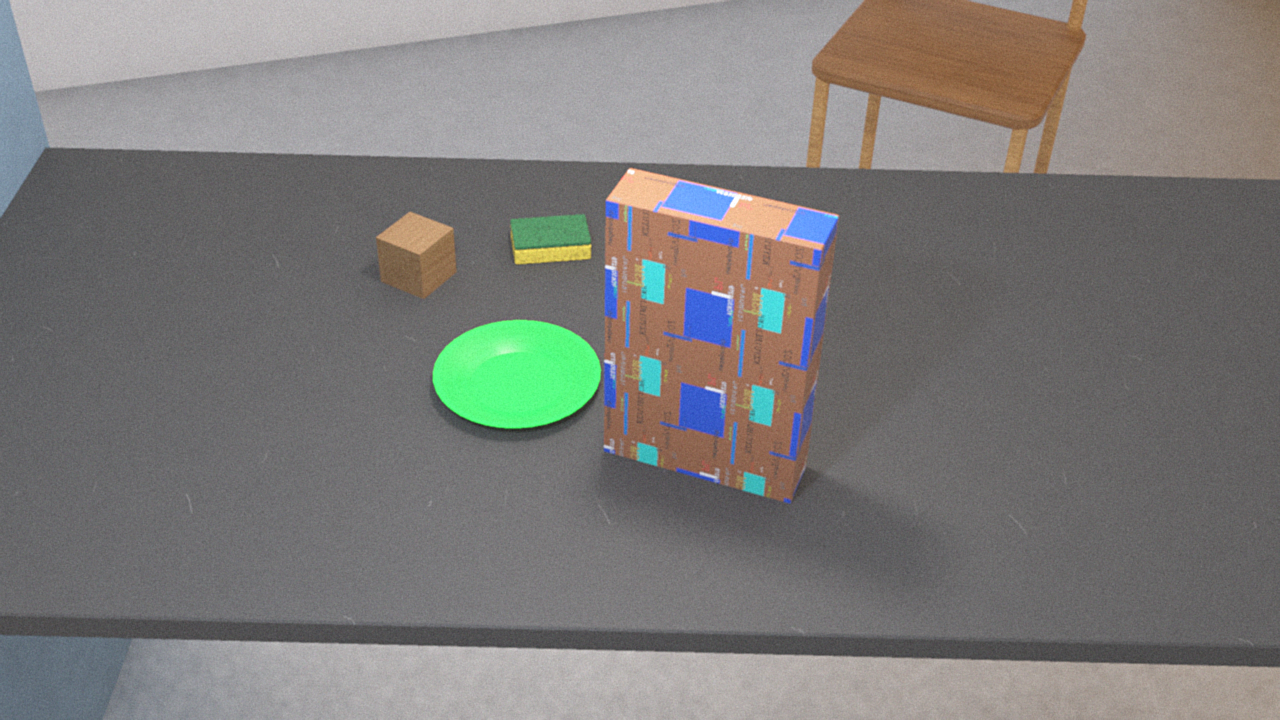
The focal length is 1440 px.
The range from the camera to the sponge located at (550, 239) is 1.65 m.
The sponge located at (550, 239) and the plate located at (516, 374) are 0.22 m apart.
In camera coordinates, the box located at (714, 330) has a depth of 1.28 m.
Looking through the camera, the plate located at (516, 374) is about 1.50 m away.
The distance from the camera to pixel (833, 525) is 1.35 m.
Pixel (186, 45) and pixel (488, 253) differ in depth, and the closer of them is pixel (488, 253).
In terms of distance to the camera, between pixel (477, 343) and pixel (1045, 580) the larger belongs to pixel (477, 343).
